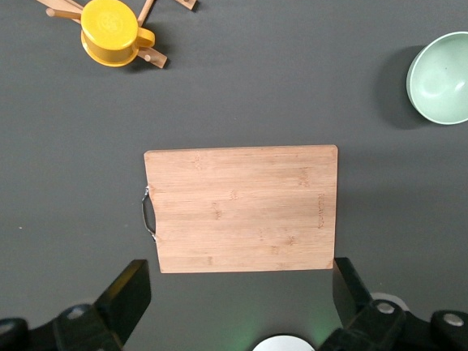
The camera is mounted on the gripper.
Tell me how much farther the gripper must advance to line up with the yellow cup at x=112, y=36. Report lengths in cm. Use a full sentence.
In the pointing direction, the distance still to close between the jaws and the yellow cup at x=112, y=36 is 25.1 cm.

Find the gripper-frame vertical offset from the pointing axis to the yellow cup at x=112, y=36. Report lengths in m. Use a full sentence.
In the end effector's frame, the vertical correction needed to align with the yellow cup at x=112, y=36 is 0.198 m up.

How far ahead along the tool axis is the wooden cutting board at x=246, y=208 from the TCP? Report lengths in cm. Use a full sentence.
The fingertips would draw even with the wooden cutting board at x=246, y=208 after a forward move of 39.6 cm.

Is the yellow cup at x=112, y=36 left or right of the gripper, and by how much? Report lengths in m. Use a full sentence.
The left/right gap between the gripper fingers and the yellow cup at x=112, y=36 measures 0.181 m to the left.

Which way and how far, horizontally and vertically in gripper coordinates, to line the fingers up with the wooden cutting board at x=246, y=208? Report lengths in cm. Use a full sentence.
To center the wooden cutting board at x=246, y=208 on the tool axis, the gripper moves 1.9 cm to the left and 6.0 cm down.

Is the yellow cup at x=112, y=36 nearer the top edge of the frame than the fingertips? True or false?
True.

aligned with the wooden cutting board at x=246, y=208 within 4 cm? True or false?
False

